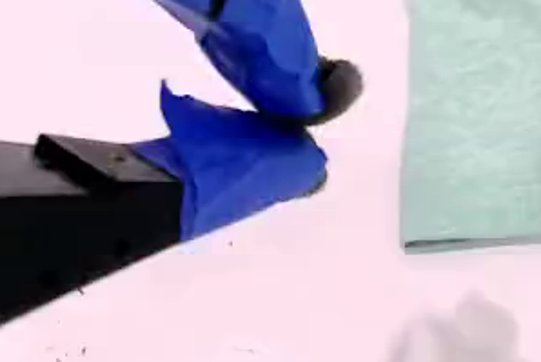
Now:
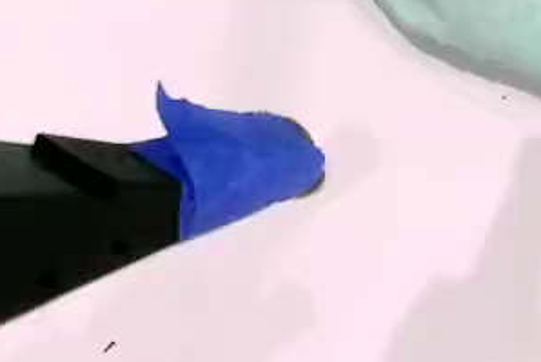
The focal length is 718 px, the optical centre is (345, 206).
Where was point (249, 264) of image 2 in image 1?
out of view
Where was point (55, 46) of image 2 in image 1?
out of view
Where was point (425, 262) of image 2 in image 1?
out of view
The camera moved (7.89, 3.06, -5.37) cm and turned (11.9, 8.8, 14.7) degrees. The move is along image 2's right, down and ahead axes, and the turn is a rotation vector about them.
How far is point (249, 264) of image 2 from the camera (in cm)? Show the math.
In image 1: out of view, so can't triangulate
Depth by eye ≈ 20.1 cm
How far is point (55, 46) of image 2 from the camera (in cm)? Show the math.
In image 1: out of view, so can't triangulate
Depth by eye ≈ 27.9 cm
